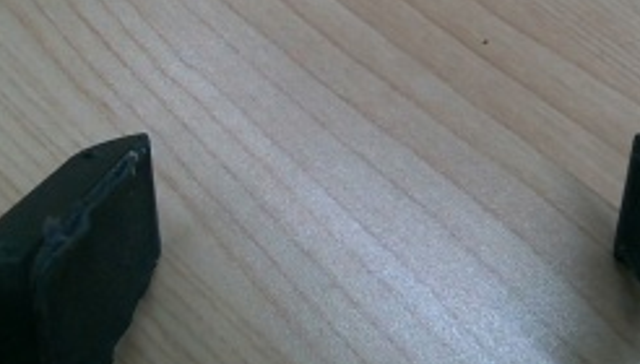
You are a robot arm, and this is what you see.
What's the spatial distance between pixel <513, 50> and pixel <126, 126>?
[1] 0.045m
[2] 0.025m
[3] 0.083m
[3]
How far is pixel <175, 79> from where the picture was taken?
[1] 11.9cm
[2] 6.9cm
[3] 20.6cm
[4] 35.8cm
[1]
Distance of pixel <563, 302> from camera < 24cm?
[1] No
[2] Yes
[2]
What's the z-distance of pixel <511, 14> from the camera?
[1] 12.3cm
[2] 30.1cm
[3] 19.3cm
[1]
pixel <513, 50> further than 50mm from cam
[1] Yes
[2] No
[1]
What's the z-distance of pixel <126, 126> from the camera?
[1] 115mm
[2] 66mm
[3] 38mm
[1]
